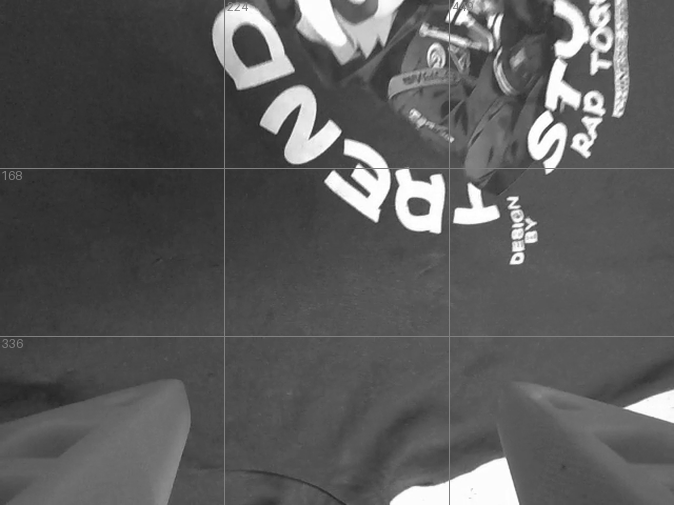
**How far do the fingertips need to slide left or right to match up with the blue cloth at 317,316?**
left: 0.011 m

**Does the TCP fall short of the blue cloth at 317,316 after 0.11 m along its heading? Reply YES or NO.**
NO

